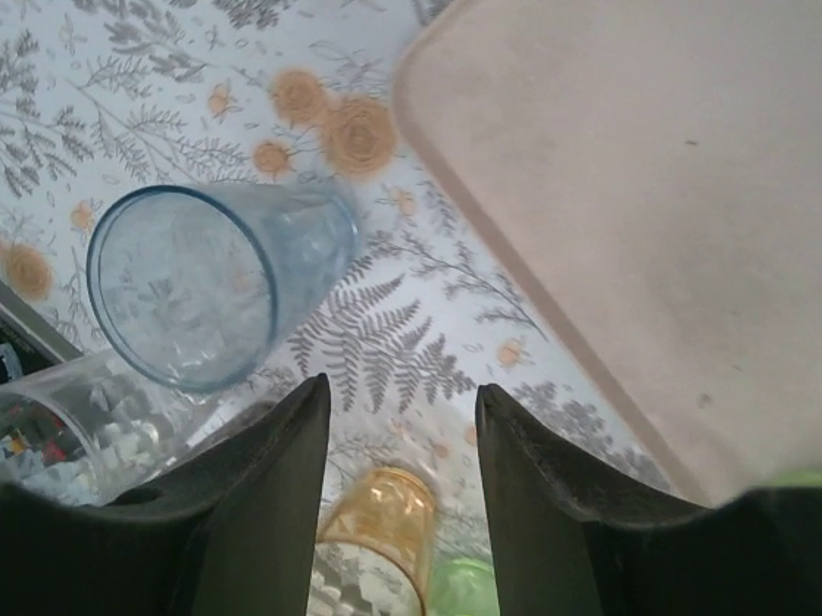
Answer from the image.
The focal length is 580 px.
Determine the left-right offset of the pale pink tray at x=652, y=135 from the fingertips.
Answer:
right 12.4 cm
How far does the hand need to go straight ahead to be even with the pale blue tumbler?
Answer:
around 9.1 cm
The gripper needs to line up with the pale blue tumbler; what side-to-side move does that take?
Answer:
left 8.4 cm
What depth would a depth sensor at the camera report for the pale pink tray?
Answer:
around 29.1 cm
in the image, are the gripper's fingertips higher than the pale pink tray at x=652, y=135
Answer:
no
